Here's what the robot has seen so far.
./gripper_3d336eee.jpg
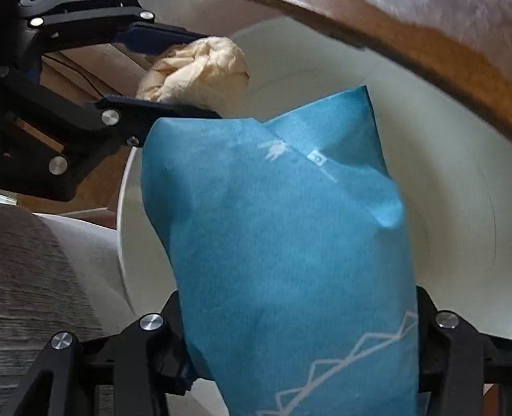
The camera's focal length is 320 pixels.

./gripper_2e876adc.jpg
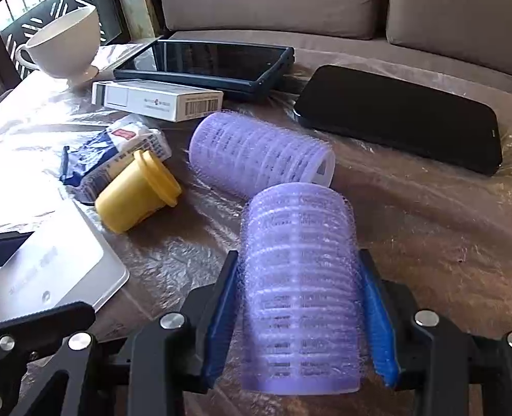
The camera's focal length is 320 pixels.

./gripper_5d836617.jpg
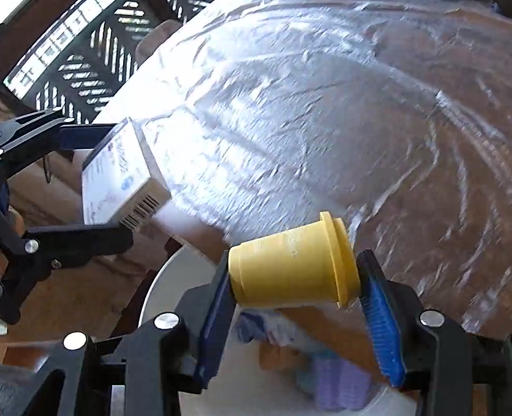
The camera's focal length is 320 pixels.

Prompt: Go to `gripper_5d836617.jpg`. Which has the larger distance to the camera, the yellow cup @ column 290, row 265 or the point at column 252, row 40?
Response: point at column 252, row 40

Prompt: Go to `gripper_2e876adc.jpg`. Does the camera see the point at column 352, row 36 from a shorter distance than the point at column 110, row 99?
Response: no

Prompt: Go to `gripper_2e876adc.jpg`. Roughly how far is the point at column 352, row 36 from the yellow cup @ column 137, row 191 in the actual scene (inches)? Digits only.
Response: 45.9

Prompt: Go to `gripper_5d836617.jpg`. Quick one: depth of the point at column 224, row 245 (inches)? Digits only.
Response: 8.3

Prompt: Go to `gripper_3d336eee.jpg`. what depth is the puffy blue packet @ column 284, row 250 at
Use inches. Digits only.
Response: 3.4

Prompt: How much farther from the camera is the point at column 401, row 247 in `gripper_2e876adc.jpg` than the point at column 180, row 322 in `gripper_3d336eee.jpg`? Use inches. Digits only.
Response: 1.7

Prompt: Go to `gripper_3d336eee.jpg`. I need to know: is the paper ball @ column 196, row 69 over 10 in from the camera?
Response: no

